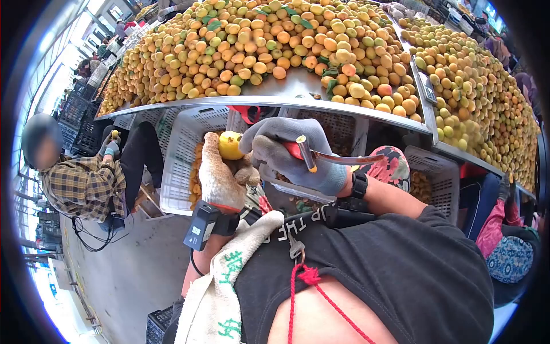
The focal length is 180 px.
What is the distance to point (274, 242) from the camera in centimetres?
25.0

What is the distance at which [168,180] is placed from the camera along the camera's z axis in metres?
0.75

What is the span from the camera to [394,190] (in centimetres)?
24.2

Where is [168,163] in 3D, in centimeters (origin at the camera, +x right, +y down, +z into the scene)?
(-56.7, -5.6, 75.2)

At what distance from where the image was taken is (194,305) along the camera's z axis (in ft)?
0.42

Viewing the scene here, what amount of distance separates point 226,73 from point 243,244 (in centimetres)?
57.6

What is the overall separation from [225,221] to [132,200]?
78.1cm

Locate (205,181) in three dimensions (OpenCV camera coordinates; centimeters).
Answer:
(-11.1, 1.0, 24.3)

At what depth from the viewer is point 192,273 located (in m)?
0.25

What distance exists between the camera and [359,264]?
0.16 m

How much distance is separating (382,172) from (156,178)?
1.09 m

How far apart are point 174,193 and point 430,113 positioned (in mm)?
1148

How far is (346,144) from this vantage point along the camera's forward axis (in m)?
0.86

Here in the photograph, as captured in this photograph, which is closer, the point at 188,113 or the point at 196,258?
the point at 196,258

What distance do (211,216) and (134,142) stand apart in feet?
2.70

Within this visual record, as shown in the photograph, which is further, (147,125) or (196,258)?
(147,125)

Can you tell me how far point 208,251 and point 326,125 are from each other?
0.89 metres

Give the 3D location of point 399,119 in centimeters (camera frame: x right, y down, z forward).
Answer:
(34.5, -16.2, 41.2)

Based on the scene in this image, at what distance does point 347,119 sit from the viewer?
0.92m

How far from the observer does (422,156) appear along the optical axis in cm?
60.7

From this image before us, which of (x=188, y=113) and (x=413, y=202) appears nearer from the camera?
(x=413, y=202)
